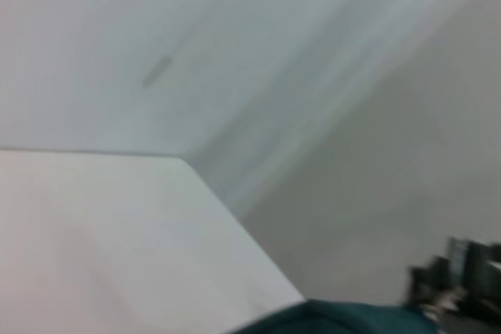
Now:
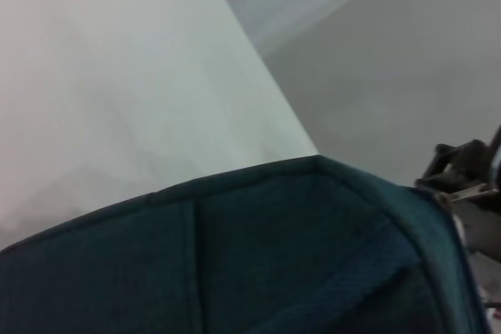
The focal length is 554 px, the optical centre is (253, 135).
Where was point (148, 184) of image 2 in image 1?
out of view
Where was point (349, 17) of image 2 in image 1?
[315, 166]
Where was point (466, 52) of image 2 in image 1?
[429, 180]
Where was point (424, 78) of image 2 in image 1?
[397, 210]
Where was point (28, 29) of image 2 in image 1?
[29, 232]
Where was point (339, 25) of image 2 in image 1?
[306, 174]
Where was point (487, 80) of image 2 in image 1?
[456, 203]
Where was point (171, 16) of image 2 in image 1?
[151, 196]
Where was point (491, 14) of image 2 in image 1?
[441, 142]
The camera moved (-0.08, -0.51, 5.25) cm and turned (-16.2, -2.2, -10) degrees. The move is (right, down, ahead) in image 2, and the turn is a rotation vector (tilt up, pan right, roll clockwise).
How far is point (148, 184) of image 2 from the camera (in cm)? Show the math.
In image 1: out of view, so can't triangulate
Depth ≈ 43.0 cm
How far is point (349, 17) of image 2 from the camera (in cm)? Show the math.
In image 1: (315, 166)
Lens distortion: small
Without the rotation = (315, 166) rotated by (16.2, 2.2, 10) degrees = (346, 20)
Disparity in x = 346 - 349 = -3 px, too small to triangulate
Depth ≈ 146.0 cm
